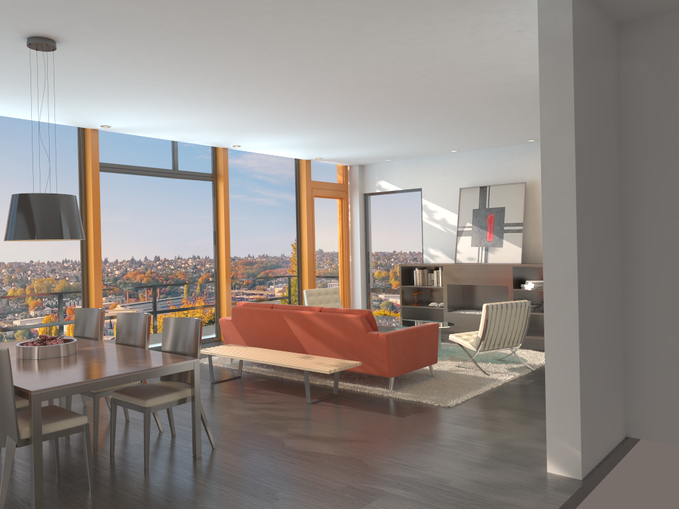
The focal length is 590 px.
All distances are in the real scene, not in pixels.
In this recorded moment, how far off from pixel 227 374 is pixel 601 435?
438 centimetres

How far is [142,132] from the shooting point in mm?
8184

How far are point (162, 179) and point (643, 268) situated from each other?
6794 millimetres

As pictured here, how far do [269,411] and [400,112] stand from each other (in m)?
3.95

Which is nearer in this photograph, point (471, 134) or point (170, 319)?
point (170, 319)

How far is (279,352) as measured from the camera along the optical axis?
6.41 m

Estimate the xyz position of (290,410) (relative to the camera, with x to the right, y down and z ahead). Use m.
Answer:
(-0.45, 1.49, 5.42)

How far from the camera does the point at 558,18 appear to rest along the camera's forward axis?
12.3ft

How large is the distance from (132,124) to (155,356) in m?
4.26

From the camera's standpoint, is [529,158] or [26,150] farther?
[529,158]

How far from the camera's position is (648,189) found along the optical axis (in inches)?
172

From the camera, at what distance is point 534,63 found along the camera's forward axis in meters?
5.42

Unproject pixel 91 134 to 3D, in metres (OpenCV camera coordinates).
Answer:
(-3.31, -1.54, 7.84)

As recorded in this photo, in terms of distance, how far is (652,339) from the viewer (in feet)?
14.3

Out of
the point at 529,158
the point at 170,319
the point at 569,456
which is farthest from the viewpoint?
the point at 529,158

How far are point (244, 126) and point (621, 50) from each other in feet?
16.0

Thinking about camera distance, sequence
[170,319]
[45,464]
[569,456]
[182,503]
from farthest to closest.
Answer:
[170,319] → [45,464] → [569,456] → [182,503]

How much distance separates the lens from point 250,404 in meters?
5.66

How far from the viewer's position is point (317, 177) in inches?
450

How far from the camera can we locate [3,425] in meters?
3.37

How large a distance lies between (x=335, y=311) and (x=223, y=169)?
426cm

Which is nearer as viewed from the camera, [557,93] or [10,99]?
[557,93]

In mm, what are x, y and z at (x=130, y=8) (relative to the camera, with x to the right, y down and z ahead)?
(-1414, -1631, 3988)
